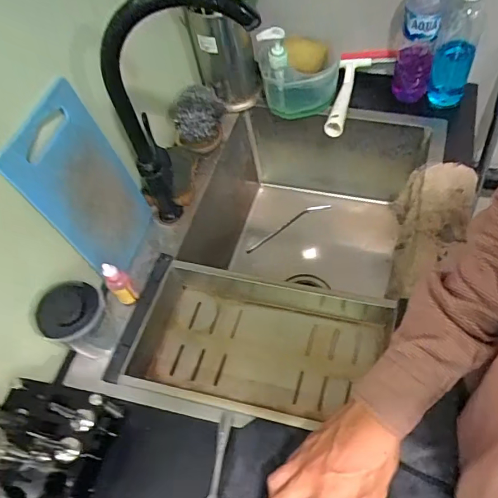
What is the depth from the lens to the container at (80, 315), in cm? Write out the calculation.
Opposite edges: (33, 319), (114, 319)
Real span parallel to the image plane ≈ 10.3 cm
Apparent span = 114 - 33 = 81 px
Focal length ≈ 440 px
Distance = focal length · real span / apparent span = 440 · 10.3 / 81 = 56.0 cm
